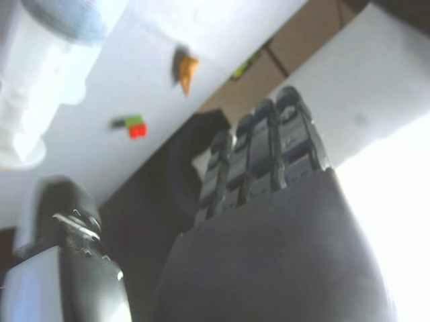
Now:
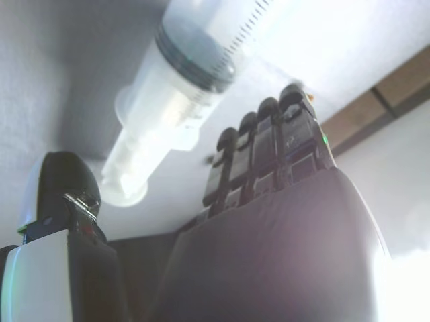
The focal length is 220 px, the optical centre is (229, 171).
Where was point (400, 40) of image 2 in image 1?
[263, 11]
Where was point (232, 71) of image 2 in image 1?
[95, 27]
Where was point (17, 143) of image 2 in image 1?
out of view
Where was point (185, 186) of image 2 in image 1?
[95, 155]
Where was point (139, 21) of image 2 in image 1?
out of view
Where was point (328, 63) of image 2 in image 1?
[205, 29]
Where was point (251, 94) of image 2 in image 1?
[139, 55]
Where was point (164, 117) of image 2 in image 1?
[42, 71]
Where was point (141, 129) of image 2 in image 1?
[22, 83]
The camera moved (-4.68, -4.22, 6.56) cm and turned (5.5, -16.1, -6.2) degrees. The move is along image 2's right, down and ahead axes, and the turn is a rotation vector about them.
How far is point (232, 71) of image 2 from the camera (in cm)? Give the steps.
Same point in image 1: (95, 27)
Lens distortion: small
Corrected for the turn = (95, 27) rotated by (-5.5, 16.1, 6.2) degrees = (186, 60)
Shift in x = 186 − 232 = -46 px
Pixels from centre = 186 − 229 = -43 px
Depth = (focal length × move right − pixels from centre × move ahead) ÷ shift = (220 × (-4.68) − (-43) × 6.56) ÷ (-46) = (-1029.6 − (-282.08)) ÷ (-46) = -747.52 ÷ (-46) = 16.3 cm
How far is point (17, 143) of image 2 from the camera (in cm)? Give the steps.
Same point in image 1: out of view, so can't triangulate
Depth ≈ 23.8 cm
